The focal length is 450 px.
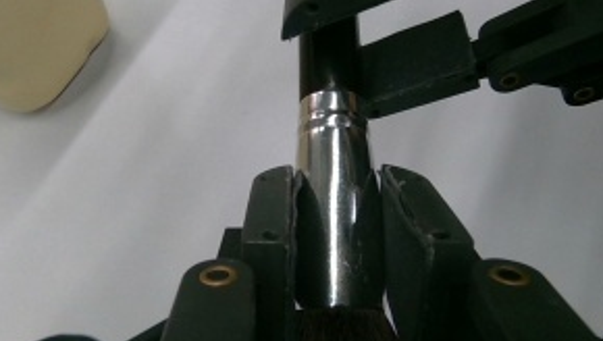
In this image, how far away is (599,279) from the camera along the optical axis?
0.663ft

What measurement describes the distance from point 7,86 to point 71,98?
0.037 metres

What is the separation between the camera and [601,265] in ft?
0.672

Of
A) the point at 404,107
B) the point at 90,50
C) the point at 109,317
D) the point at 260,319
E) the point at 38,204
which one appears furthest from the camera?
the point at 90,50

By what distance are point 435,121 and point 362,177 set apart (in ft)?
0.522

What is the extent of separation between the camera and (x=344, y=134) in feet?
0.304

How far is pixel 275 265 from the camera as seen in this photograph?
0.072 m

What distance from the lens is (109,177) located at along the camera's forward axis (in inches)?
9.11

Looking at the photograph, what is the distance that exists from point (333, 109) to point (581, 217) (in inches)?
6.96

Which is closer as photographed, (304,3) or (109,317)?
(304,3)

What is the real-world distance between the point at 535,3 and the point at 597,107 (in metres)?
0.150

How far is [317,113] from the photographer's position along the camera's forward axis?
0.095m

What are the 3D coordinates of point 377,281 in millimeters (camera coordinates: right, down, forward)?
(14, 21, 86)

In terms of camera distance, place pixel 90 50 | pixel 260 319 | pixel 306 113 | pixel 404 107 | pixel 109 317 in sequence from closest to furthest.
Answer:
pixel 260 319
pixel 306 113
pixel 404 107
pixel 109 317
pixel 90 50

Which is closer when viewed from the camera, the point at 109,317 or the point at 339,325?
the point at 339,325

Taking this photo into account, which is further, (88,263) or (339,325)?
(88,263)

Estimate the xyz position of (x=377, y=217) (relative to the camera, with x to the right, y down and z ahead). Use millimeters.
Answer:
(15, 9, 91)

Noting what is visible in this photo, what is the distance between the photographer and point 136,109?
24.7 centimetres

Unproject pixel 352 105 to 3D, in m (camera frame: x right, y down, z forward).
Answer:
(0.011, -0.014, 0.096)

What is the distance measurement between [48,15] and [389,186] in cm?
20.4

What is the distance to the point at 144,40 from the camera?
0.266 m

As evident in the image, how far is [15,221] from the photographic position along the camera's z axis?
22.4cm

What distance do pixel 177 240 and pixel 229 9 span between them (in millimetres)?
143
